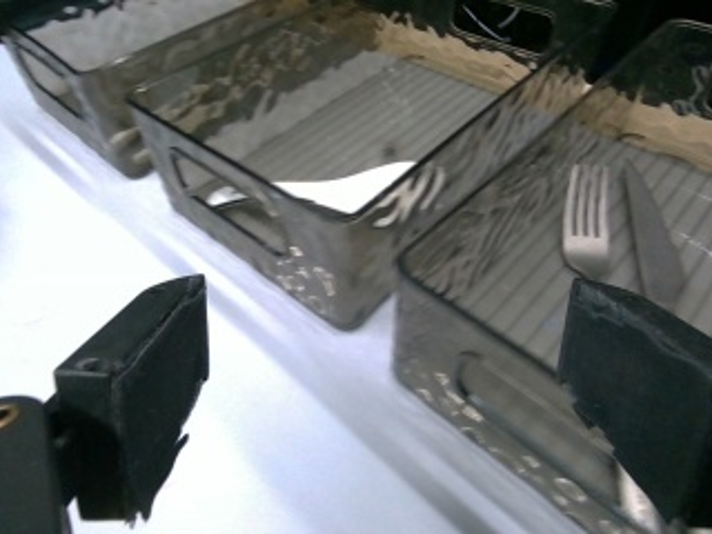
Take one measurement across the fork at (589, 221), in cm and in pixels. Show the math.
Real span: about 2.4 cm
Edge pixels: (564, 221), (608, 221)
Span in pixels = 608 - 564 = 44 px
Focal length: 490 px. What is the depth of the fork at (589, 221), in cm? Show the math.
Distance = focal length * real span / span in pixels = 490 * 2.4 / 44 = 26.7 cm
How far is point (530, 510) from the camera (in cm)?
18.0
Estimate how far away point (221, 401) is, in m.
0.216
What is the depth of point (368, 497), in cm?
18.6
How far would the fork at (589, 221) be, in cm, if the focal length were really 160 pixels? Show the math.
Distance = focal length * real span / span in pixels = 160 * 2.4 / 44 = 8.7 cm
